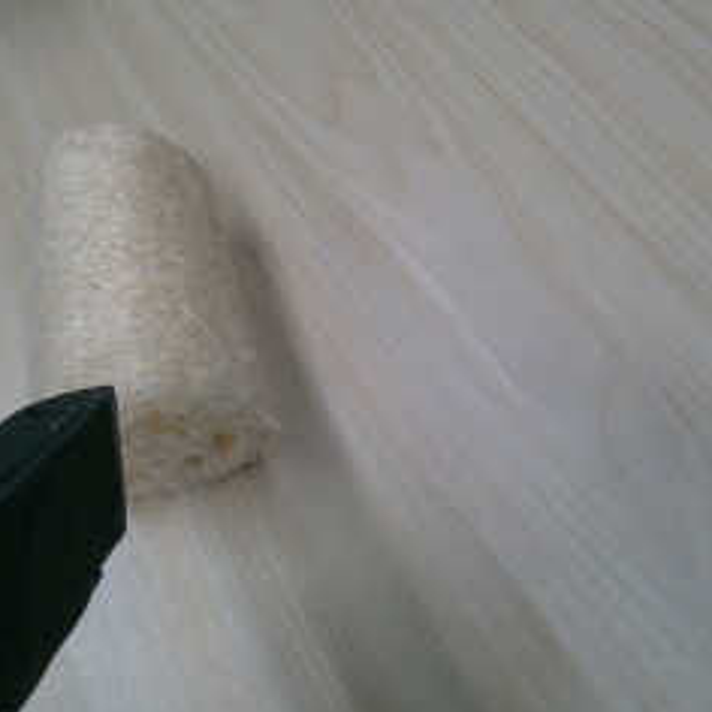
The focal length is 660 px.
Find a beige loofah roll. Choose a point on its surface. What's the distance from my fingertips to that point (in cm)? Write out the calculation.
Where the fingertips would meet: pixel (415, 399), depth ~ 11.2 cm
Beige loofah roll: pixel (140, 315), depth ~ 12.7 cm
Forward = object depth - fingertip depth = 12.7 - 11.2 = 1.5 cm
Right of the fingertips ~ -5.2 cm
Down from the fingertips ~ -1.5 cm
Straight-line distance = sqrt(forward**2 + right**2 + down**2) = sqrt(1.5**2 + (-5.2)**2 + (-1.5)**2) = 5.6 cm
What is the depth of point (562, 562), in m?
0.149
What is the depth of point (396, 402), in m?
0.169
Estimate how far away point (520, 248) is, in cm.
19.0
